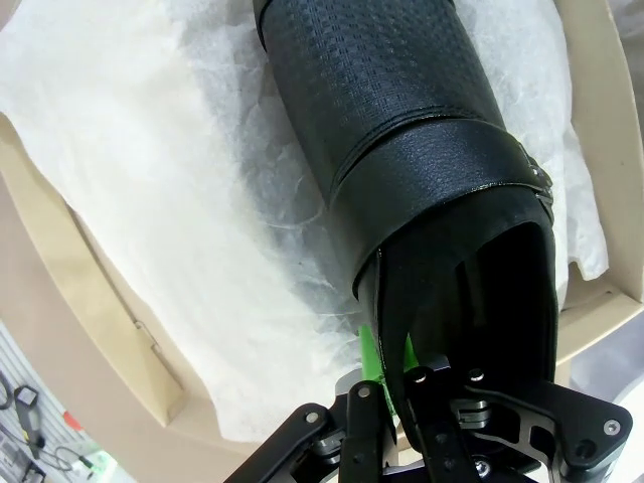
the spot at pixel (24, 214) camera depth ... 0.218 meters.
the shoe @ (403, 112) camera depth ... 0.093 meters.
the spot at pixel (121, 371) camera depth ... 0.285 meters.
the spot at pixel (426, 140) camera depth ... 0.089 meters.
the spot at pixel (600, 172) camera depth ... 0.192 meters.
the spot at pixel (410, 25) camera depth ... 0.096 meters.
